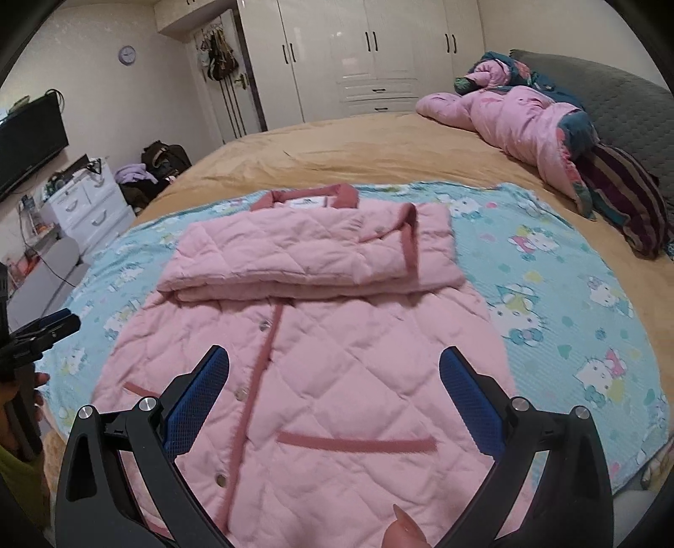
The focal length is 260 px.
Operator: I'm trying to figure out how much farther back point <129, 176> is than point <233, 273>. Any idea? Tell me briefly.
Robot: 98.7 cm.
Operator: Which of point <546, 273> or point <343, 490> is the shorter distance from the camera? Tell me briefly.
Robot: That would be point <343, 490>.
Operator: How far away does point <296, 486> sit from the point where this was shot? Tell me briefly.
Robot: It's roughly 16.4 cm from the lens.
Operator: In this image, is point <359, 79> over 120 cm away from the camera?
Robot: yep
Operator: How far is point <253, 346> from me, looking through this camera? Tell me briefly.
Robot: That's 29.8 cm.
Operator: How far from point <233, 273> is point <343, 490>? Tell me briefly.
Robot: Roughly 29.3 cm.
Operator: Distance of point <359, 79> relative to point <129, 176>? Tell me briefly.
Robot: Just about 221.2 cm.
